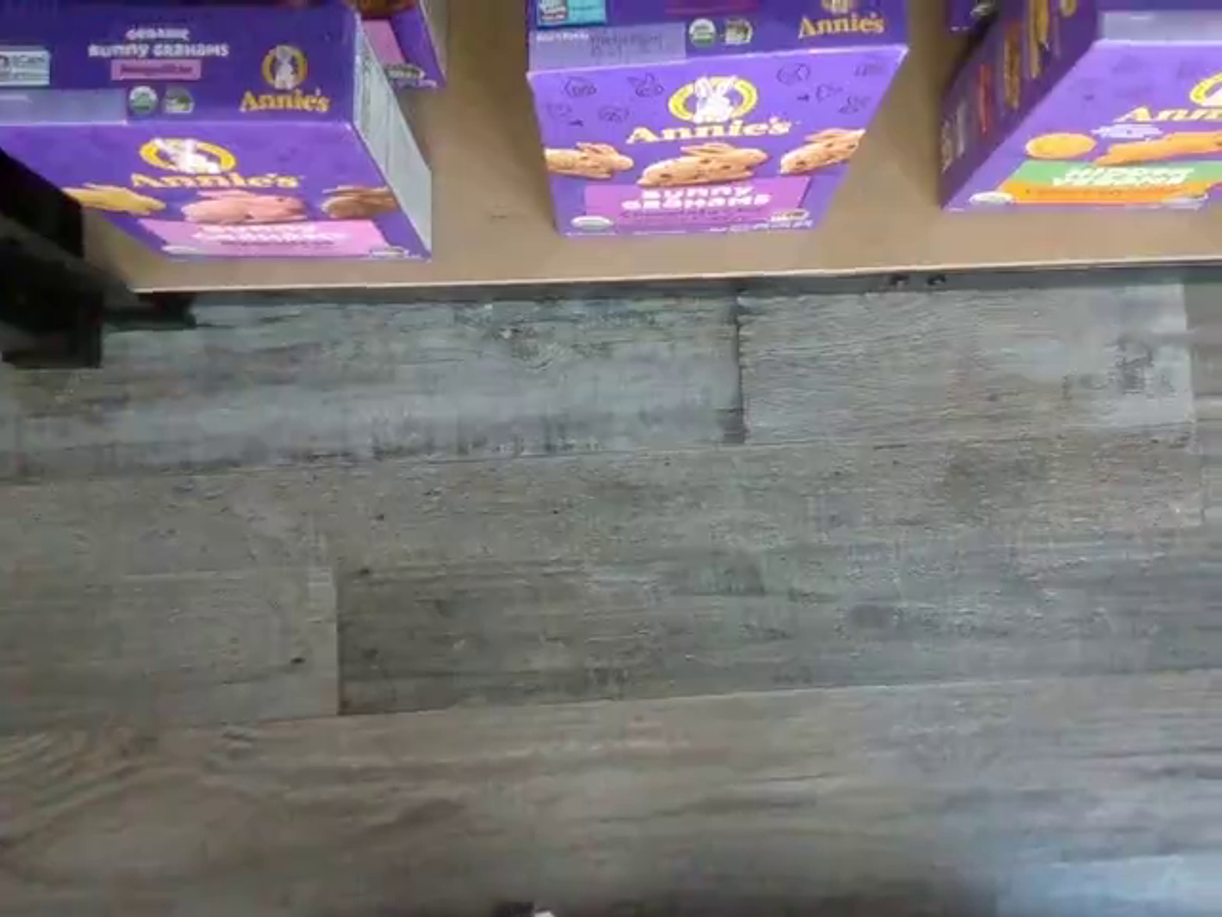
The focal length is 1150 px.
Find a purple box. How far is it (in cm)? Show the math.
Pixel: (697, 115)
Opposite edges: (539, 118), (871, 118)
Span in the image = 871 - 539 = 332 px
Real span: about 13.6 cm
Depth = focal length * real span / span in the image = 1150 * 13.6 / 332 = 47.1 cm
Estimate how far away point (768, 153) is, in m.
0.50
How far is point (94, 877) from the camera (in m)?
0.65
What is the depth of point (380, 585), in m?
0.67
